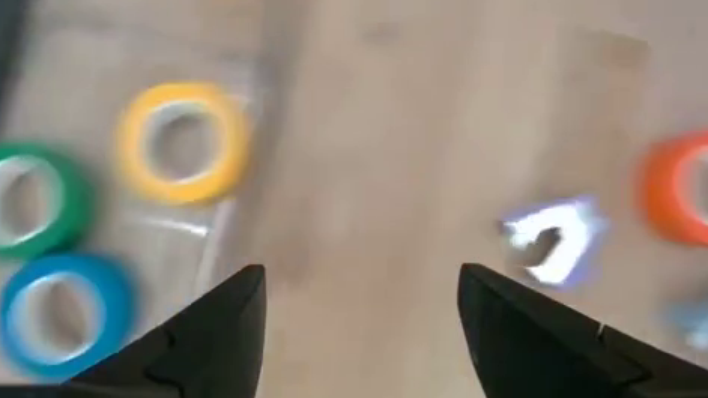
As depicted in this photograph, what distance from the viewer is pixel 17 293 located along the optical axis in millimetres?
225

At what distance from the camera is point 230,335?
0.076 m

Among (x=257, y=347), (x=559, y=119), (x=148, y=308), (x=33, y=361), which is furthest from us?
(x=559, y=119)

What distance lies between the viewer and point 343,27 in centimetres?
27.3

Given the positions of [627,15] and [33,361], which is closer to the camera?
[33,361]

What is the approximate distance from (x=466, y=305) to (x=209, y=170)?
16.6 cm

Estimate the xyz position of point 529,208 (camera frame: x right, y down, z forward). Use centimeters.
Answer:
(9.5, 0.5, 27.4)

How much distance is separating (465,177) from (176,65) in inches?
6.79

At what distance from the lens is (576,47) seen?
0.930 feet

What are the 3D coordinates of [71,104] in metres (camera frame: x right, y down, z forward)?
(-0.158, -0.053, 0.258)

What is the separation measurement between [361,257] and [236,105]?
0.108 m

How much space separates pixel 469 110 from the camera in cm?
27.7

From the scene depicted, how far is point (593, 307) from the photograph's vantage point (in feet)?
0.904

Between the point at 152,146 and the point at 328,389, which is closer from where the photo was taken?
the point at 152,146

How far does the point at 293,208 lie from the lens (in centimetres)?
26.5

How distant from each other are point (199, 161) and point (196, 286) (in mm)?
68

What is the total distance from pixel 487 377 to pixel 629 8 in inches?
10.76

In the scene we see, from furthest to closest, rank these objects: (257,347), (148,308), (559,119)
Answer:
1. (559,119)
2. (148,308)
3. (257,347)

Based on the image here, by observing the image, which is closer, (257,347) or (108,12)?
(257,347)

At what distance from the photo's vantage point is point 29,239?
0.229 m

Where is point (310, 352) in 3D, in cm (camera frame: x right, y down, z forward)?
(-2.4, 8.3, 26.2)

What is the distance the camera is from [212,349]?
68mm

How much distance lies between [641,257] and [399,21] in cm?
18.7
